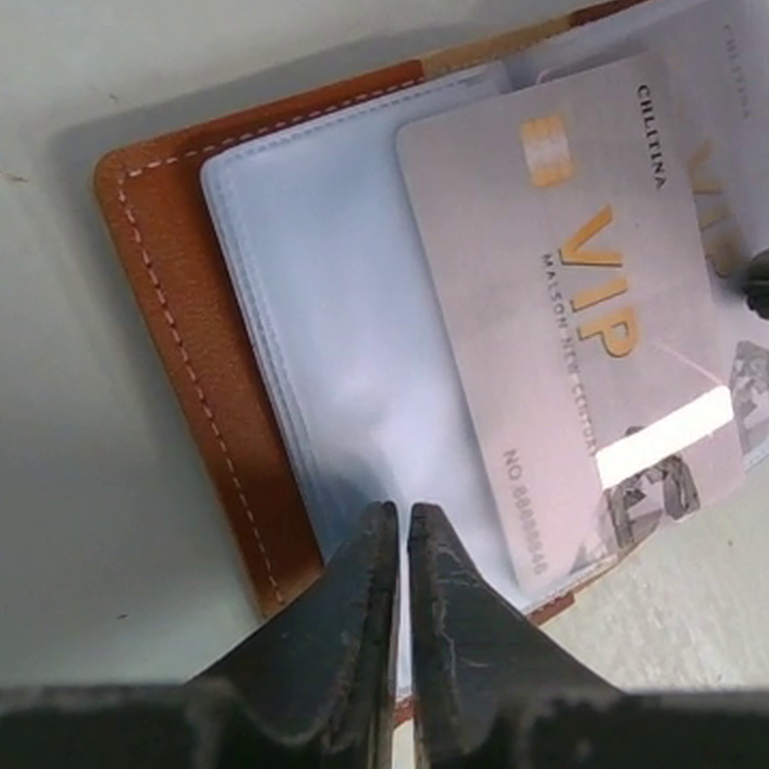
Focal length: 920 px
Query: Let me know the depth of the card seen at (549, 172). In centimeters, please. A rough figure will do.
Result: 16 cm
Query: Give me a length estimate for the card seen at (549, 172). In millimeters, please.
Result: 86 mm
